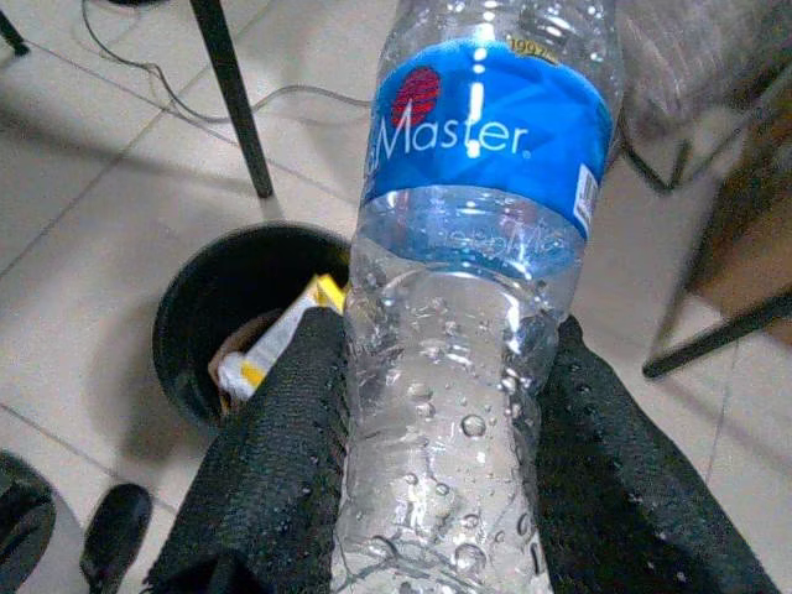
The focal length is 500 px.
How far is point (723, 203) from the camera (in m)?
0.891
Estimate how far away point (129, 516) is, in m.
0.621
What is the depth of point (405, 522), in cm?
7.7
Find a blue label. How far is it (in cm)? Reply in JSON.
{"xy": [472, 114], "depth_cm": 8.0}
